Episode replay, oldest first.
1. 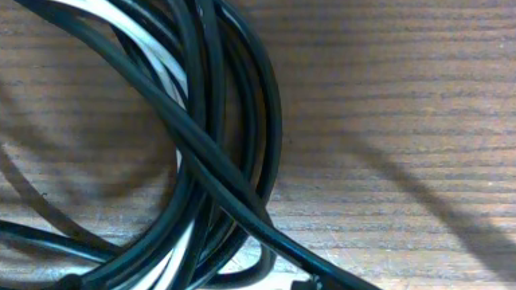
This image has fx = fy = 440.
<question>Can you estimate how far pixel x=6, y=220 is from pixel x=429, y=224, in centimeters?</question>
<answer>13.1 centimetres.</answer>
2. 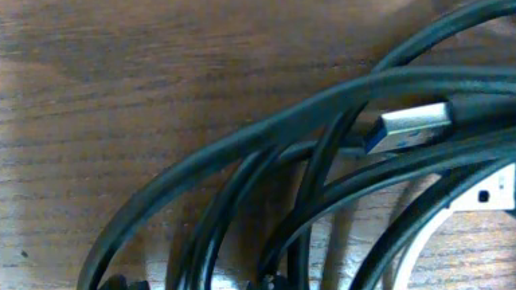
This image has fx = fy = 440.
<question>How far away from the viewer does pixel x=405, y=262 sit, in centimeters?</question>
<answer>10.6 centimetres.</answer>
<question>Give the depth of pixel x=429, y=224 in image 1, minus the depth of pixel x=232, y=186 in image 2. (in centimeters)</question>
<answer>4.8 centimetres.</answer>
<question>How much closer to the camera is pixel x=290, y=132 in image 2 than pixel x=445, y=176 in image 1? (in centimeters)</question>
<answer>4.6 centimetres.</answer>
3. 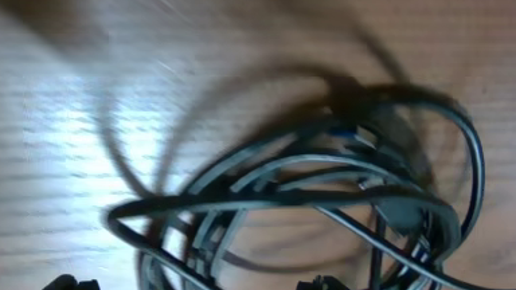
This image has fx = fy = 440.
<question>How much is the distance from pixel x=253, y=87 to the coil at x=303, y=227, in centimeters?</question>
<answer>7.4 centimetres.</answer>
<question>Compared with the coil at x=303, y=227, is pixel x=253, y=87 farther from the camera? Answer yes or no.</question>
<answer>No.</answer>
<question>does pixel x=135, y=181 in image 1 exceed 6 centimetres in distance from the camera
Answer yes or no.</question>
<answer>Yes.</answer>
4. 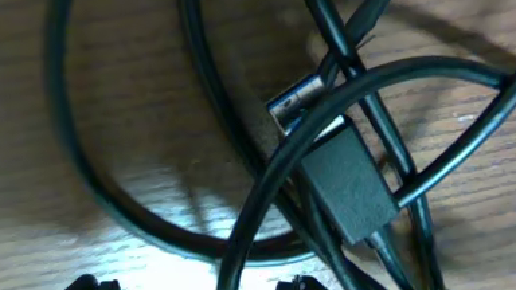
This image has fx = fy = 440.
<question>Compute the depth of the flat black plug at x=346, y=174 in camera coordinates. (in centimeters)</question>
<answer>9.8 centimetres.</answer>
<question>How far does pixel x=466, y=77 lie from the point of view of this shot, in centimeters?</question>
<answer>11.3 centimetres.</answer>
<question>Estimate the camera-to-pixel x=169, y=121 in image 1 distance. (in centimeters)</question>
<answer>11.3 centimetres.</answer>
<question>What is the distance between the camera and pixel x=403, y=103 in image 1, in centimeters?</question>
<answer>13.6 centimetres.</answer>
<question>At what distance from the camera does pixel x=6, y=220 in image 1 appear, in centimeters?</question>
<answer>12.5 centimetres.</answer>
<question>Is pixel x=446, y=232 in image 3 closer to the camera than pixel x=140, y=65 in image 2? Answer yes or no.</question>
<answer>No.</answer>
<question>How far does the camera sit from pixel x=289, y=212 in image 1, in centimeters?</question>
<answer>13.6 centimetres.</answer>
